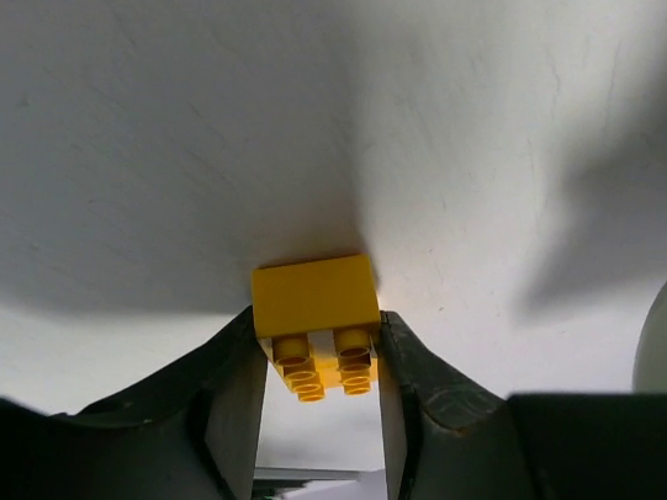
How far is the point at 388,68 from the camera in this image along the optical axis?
3.16 inches

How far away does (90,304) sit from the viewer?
0.429 ft

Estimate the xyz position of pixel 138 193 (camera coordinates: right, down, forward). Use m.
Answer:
(-0.038, -0.011, 0.096)

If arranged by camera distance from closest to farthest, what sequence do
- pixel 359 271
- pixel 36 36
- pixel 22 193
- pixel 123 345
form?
pixel 36 36
pixel 22 193
pixel 359 271
pixel 123 345

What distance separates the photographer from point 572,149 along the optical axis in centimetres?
10.9

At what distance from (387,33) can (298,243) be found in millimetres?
60

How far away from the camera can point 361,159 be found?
3.89 inches

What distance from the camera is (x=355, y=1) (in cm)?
6.9

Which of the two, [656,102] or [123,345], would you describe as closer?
[656,102]

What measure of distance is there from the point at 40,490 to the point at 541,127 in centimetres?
10.2

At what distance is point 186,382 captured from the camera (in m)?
0.087

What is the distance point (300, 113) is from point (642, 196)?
10.5 cm

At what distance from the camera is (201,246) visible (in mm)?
116

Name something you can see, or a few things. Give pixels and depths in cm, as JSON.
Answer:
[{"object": "yellow lego", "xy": [313, 296], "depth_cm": 12.5}]

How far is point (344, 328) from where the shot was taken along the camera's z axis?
0.124 metres

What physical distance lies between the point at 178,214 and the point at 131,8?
0.047m

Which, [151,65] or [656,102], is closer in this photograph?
[151,65]

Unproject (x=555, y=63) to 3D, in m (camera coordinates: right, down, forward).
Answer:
(0.039, -0.033, 0.086)
